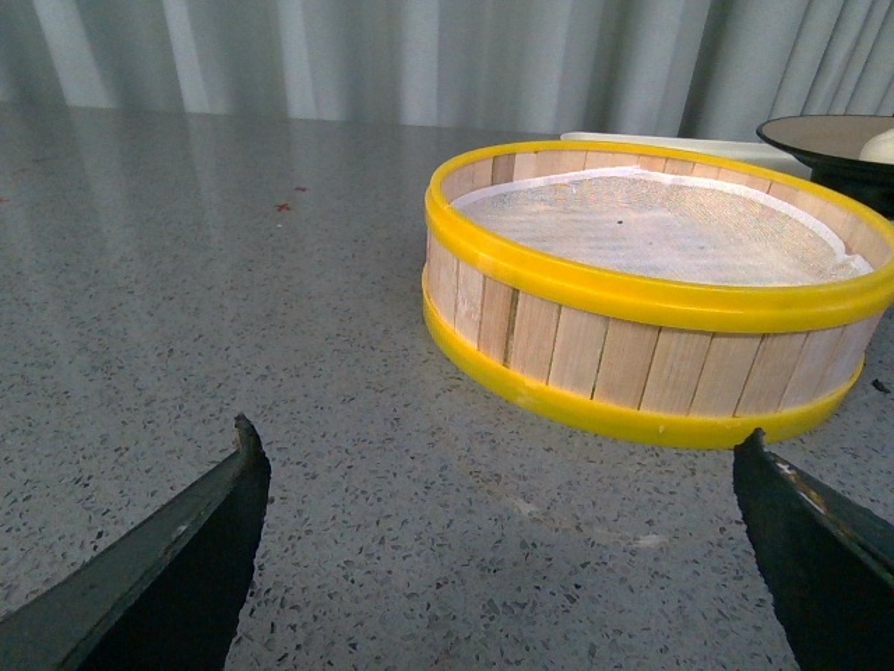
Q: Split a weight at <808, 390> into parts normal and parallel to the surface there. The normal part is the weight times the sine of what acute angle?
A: 3°
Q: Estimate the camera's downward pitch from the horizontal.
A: 31°
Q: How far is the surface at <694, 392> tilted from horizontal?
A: 88°
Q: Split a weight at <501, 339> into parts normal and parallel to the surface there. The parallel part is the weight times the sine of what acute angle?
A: 89°
